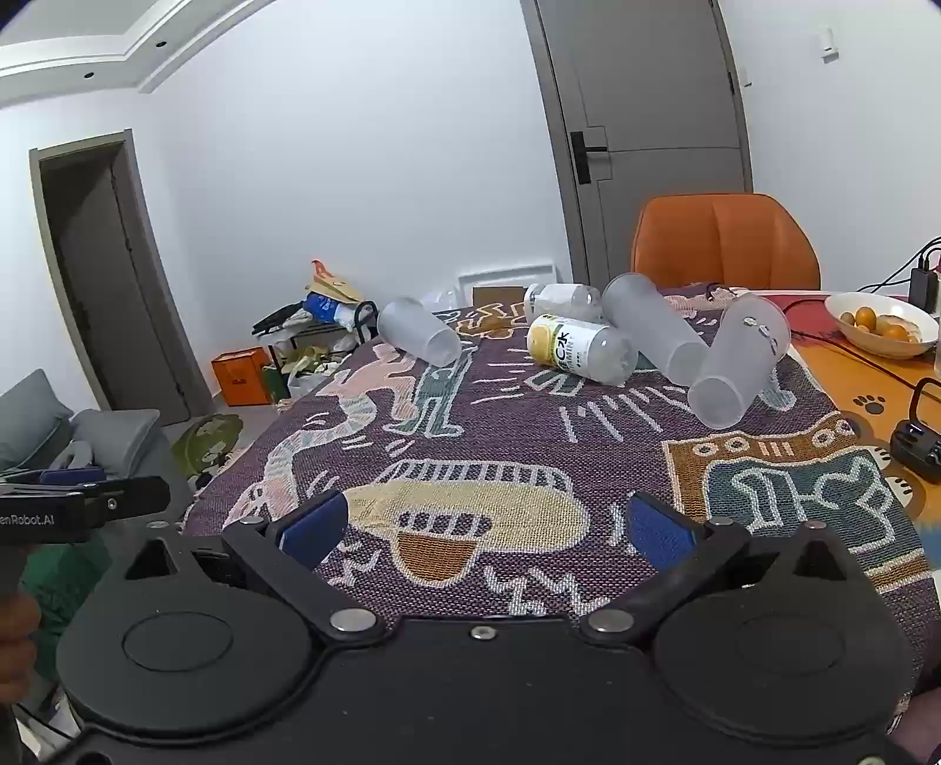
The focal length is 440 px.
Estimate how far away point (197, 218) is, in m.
2.098
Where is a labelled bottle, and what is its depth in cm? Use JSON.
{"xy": [596, 352], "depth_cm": 44.5}
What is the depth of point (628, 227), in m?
1.743
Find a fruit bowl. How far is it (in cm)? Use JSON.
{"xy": [841, 303], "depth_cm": 48.3}
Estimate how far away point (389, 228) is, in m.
1.975
